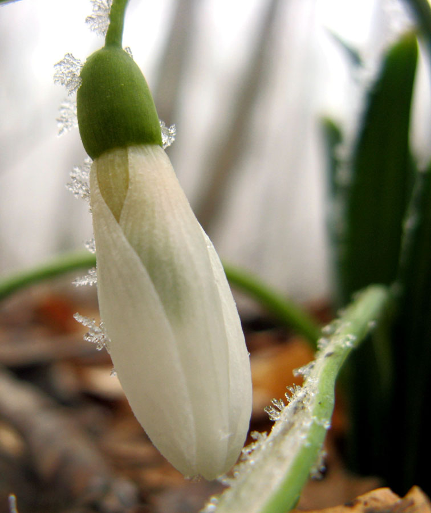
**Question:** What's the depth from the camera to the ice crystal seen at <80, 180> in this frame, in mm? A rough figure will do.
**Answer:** 49

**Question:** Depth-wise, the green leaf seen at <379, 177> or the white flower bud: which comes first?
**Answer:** white flower bud

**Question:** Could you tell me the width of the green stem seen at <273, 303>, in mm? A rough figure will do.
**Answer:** 2

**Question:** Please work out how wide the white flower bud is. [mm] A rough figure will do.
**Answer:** 7

